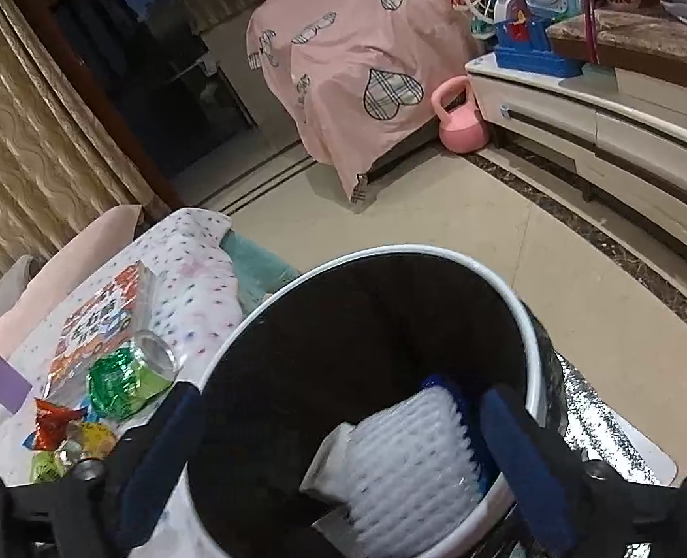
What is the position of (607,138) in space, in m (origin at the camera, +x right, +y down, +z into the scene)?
(0.538, -0.284, 0.656)

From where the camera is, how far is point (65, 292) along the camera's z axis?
1279mm

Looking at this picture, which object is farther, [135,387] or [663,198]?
[663,198]

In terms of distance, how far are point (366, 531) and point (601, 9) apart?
3.377 feet

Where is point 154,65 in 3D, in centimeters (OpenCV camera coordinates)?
(-161.4, -183.0, 281.2)

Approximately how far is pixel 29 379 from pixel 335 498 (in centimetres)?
56.8

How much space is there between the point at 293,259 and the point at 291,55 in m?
0.82

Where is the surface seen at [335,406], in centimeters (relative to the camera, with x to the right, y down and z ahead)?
(-0.6, 9.4, 28.9)

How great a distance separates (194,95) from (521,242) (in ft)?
10.32

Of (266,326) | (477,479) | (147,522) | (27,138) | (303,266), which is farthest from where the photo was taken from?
(27,138)

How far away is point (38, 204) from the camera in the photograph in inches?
73.88

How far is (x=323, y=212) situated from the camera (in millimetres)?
1497

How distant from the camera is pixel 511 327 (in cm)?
17.2

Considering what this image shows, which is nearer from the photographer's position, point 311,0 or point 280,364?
point 280,364

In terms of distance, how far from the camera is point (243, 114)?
3254mm

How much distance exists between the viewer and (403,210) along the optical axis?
4.076ft

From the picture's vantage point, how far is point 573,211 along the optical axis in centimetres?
87.7

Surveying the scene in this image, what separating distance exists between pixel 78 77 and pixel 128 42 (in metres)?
1.35

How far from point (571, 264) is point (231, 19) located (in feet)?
10.64

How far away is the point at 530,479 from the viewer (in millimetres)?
77

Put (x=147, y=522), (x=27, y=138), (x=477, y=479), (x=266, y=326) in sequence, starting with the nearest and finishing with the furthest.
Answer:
(x=147, y=522)
(x=477, y=479)
(x=266, y=326)
(x=27, y=138)

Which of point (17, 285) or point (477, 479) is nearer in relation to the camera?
point (477, 479)

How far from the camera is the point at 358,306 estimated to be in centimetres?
27.3
